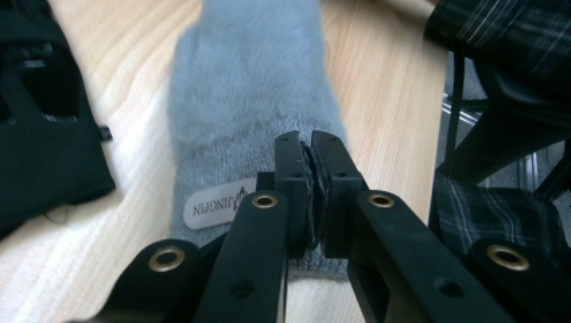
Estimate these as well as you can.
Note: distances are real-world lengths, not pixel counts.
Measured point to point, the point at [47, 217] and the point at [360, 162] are 7.7 in apart.
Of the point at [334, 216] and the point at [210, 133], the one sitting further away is the point at [210, 133].
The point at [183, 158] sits 7.0 in from the camera.
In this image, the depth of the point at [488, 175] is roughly 16.5 in.
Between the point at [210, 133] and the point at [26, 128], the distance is 3.8 in.
